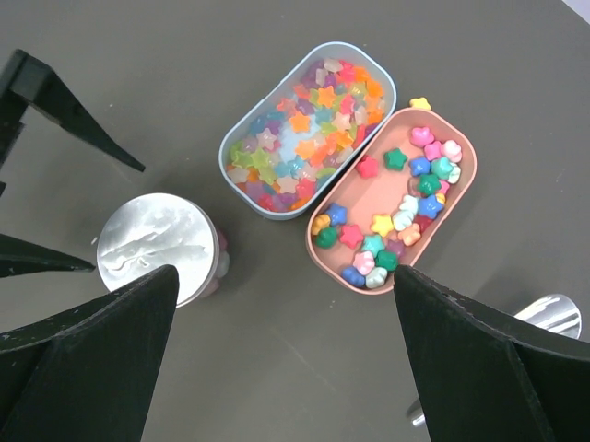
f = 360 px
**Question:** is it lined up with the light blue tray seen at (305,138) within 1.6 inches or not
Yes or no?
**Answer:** No

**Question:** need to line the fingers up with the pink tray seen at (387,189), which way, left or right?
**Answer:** Right

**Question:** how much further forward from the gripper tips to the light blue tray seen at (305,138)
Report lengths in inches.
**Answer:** Around 9.0 inches

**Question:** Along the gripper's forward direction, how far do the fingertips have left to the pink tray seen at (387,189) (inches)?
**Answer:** Around 7.5 inches

